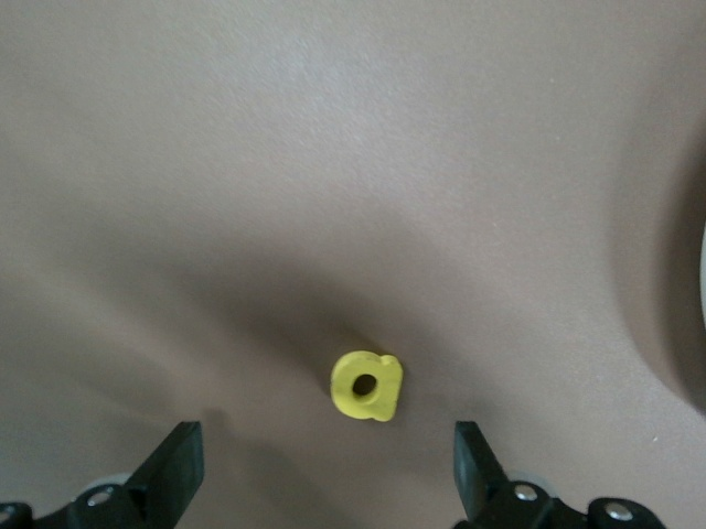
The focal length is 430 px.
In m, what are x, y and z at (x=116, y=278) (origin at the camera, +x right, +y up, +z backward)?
(-0.088, -0.003, -0.156)

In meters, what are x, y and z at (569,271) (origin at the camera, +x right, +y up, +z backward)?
(0.083, -0.001, -0.165)

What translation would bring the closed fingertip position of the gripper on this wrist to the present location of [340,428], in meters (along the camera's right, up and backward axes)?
(0.004, -0.002, -0.008)

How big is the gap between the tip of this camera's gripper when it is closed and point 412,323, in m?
0.052

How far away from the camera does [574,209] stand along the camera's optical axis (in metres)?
0.161

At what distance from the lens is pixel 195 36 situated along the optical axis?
14.3 cm

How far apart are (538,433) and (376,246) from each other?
10.5 cm

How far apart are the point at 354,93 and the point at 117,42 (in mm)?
81

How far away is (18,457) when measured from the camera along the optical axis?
165 millimetres

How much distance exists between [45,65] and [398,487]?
205 mm

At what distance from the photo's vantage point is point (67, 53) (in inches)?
5.57

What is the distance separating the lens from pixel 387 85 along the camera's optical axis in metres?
0.149

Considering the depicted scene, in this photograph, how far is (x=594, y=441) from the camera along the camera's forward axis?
179mm

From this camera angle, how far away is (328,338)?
0.165 meters

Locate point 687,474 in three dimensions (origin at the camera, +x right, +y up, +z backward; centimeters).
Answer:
(14.4, -8.9, -18.4)

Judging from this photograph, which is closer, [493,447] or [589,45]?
[589,45]

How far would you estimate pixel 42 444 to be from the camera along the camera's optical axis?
0.165 meters

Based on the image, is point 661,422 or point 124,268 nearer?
point 124,268

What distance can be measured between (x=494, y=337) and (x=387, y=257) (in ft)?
0.178

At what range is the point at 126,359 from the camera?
16.1 cm

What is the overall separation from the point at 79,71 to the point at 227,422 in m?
0.137

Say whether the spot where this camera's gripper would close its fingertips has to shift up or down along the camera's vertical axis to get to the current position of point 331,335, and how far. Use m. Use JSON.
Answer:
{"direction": "up", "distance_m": 0.037}

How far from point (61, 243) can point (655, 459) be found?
254 millimetres

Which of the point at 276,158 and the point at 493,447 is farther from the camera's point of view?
the point at 493,447

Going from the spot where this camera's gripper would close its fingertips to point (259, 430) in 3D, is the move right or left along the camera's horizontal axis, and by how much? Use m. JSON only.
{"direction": "left", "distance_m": 0.028}
